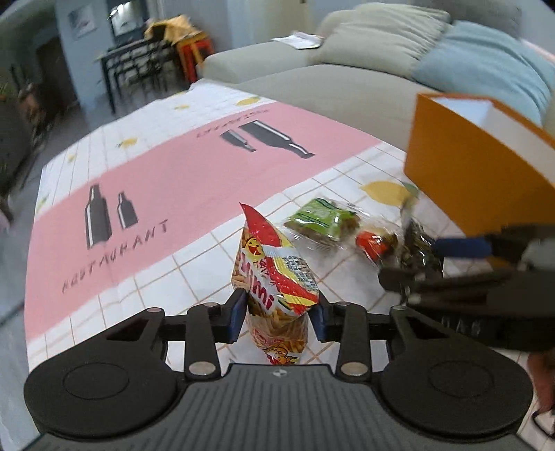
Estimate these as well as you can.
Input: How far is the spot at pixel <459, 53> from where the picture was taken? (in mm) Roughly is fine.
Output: 500
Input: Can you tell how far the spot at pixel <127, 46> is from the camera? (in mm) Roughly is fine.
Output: 1990
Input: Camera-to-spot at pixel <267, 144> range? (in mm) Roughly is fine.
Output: 407
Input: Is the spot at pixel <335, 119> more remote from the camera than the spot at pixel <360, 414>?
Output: Yes.
